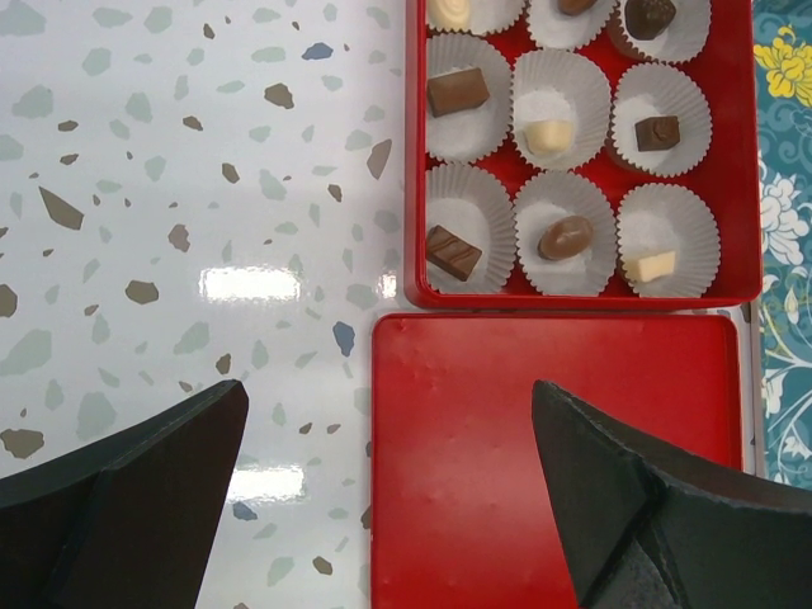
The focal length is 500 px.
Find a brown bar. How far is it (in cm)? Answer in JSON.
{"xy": [458, 91], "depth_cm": 30.9}
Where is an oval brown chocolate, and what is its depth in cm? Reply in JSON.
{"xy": [567, 237], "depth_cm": 30.5}
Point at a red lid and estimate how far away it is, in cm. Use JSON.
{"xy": [463, 525], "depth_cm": 31.0}
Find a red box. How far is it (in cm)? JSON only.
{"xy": [726, 178], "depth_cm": 30.4}
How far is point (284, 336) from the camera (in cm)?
30.3
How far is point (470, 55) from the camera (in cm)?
31.0
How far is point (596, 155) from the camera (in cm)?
32.3
